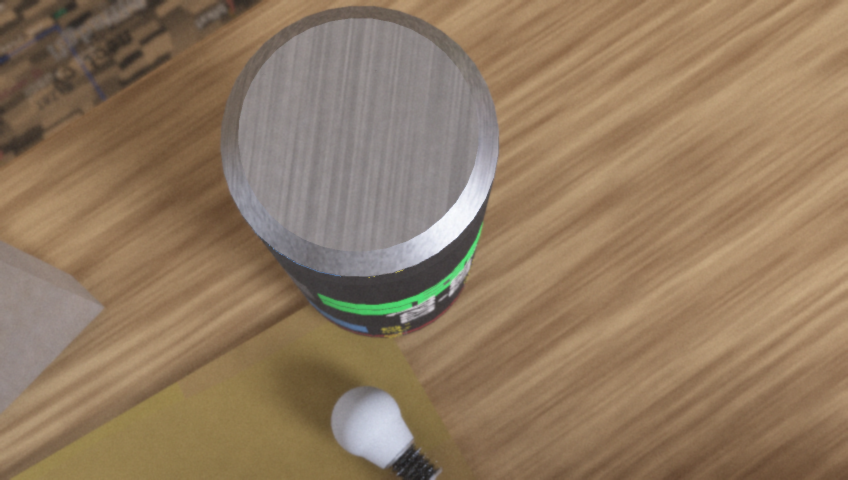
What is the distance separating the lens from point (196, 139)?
36.8cm

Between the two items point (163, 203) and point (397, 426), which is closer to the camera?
point (397, 426)

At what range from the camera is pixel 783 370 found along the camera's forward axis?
1.167 feet

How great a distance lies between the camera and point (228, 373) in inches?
13.90

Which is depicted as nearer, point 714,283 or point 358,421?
point 358,421

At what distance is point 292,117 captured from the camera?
0.228 metres

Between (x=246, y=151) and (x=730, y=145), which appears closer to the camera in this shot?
(x=246, y=151)

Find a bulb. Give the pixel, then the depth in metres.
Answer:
[379,433], 0.332 metres

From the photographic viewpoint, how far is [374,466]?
1.143 feet

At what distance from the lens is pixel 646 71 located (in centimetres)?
37.1

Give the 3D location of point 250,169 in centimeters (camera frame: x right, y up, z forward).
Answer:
(-3.2, 1.3, 22.6)

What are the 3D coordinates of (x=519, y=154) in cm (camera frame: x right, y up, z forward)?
(2.9, 2.6, 36.7)

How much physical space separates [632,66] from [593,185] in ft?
0.129

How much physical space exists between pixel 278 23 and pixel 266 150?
0.157m

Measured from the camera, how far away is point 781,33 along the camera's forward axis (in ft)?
1.225

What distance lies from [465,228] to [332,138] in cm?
3.0

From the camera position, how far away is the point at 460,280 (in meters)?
0.310

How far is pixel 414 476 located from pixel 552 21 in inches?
5.69
